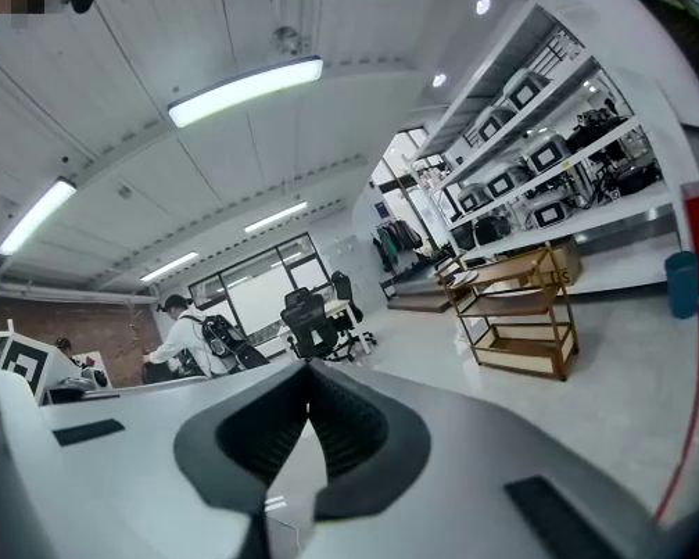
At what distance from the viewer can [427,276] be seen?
467.4 cm

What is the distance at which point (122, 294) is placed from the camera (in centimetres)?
265.8

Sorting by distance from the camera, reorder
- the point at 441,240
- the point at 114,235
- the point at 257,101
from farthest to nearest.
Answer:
the point at 441,240, the point at 114,235, the point at 257,101

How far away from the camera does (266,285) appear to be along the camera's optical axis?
16.277ft

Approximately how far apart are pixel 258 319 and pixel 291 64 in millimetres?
4901

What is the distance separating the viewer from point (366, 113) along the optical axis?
8.028ft

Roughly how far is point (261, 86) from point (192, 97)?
50.5 cm

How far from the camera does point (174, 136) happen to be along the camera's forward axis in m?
1.119

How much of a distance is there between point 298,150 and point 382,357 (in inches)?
115.35

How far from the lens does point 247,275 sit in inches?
190.69

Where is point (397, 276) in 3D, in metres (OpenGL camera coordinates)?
(1.212, 0.061, -5.362)

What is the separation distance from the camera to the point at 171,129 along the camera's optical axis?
106.3 cm

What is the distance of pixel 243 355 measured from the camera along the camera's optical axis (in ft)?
5.461

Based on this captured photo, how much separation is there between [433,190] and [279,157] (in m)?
2.012

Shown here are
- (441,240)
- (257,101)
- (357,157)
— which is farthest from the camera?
(441,240)

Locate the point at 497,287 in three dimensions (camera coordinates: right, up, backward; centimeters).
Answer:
(163.0, -11.4, -216.3)

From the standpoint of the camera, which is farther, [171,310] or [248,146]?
[248,146]

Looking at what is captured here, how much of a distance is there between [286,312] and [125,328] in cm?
388.7

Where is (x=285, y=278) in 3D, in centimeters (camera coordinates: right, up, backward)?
(-161.4, 1.9, -511.4)

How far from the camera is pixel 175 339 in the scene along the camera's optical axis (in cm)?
137.3

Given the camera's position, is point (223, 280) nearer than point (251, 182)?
No

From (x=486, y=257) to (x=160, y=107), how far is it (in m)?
3.647

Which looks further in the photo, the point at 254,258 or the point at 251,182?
the point at 254,258
